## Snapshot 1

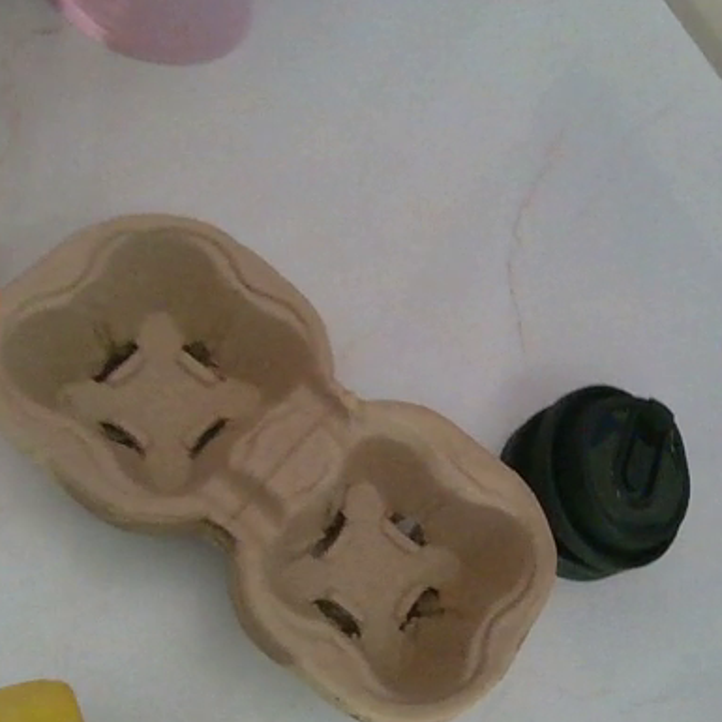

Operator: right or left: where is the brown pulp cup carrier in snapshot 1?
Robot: left
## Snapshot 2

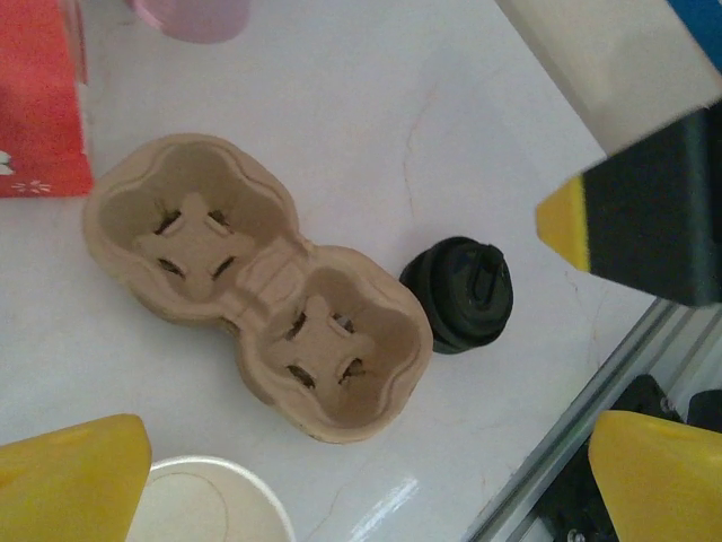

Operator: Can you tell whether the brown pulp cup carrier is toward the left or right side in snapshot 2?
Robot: left
